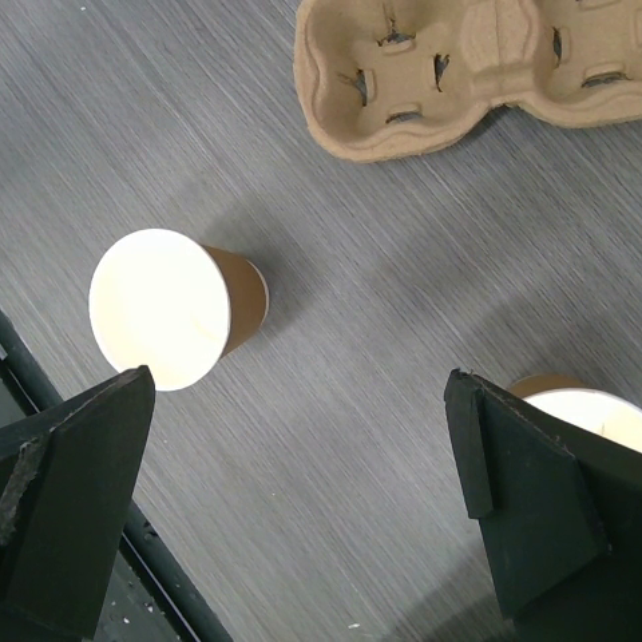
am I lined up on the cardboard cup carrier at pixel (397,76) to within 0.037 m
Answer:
No.
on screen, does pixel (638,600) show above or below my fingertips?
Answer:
Below.
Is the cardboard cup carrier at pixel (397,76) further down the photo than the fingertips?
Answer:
No.
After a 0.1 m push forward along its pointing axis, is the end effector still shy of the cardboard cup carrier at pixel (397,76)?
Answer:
Yes.
